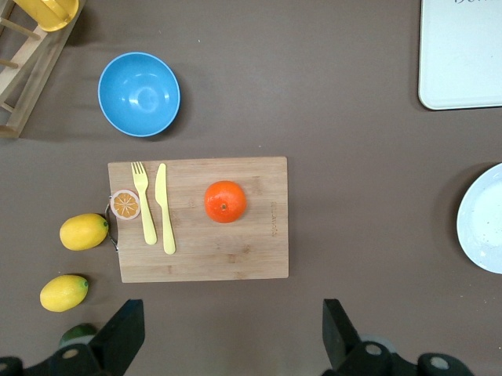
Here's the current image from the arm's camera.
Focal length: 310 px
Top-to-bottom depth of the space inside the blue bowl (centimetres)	4.0
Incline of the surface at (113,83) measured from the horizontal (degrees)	50
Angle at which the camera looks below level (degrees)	81
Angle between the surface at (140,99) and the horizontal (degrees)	7
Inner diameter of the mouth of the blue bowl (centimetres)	12.4
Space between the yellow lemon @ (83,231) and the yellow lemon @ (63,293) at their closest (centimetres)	6.3
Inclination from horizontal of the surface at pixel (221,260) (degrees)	1
